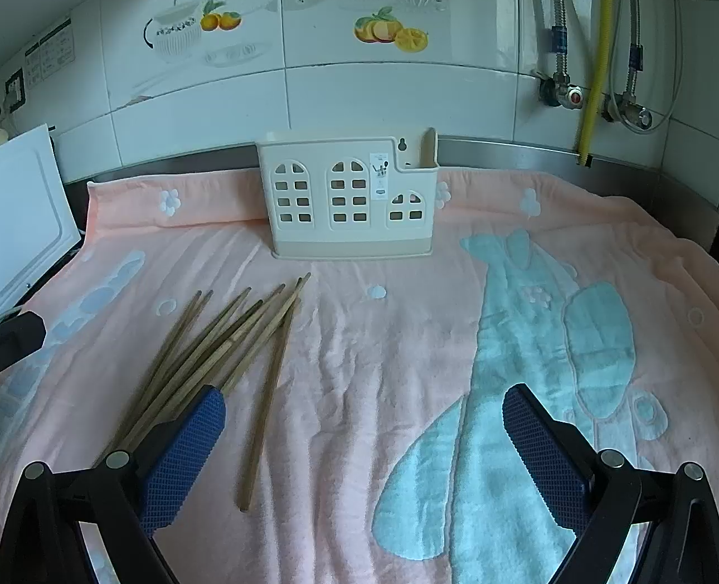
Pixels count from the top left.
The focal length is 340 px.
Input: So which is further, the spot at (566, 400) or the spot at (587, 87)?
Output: The spot at (587, 87)
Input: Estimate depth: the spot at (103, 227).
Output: 0.488 metres
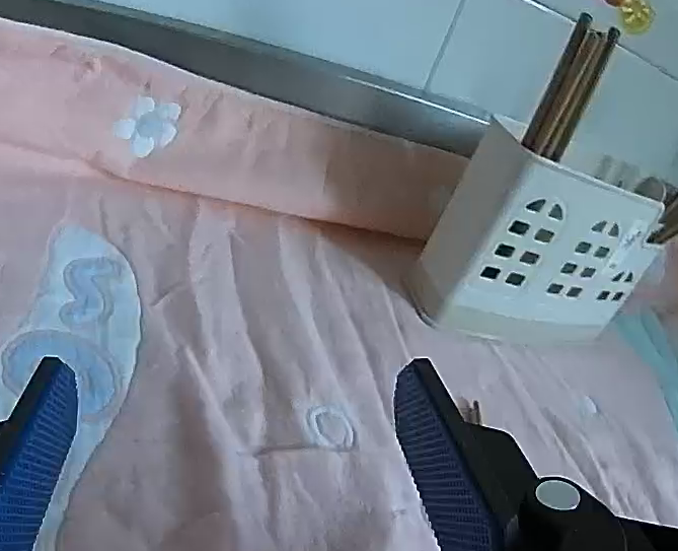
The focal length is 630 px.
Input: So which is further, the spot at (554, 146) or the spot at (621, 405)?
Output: The spot at (621, 405)
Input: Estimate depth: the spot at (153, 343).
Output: 0.322 metres
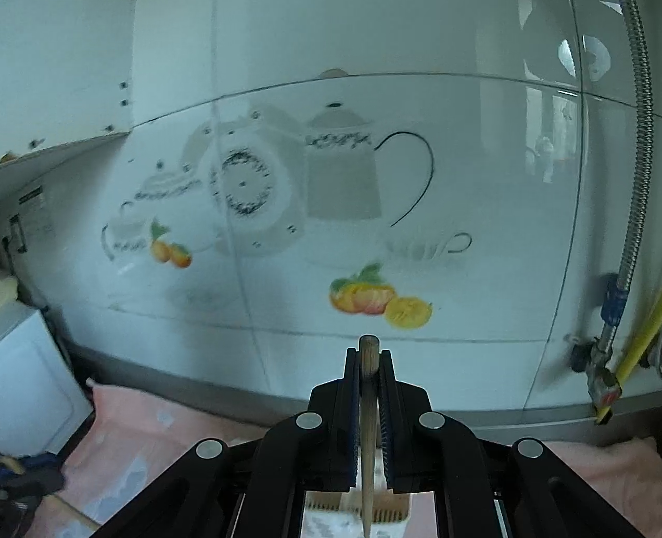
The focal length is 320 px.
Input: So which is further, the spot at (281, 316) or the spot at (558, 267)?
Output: The spot at (281, 316)
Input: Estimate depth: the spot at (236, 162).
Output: 0.284 metres
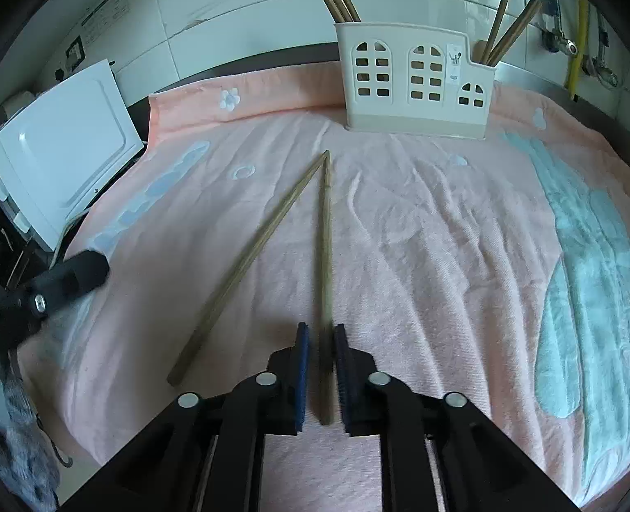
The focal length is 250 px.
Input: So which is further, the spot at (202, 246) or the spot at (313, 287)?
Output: The spot at (202, 246)
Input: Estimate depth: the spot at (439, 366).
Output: 0.105 metres
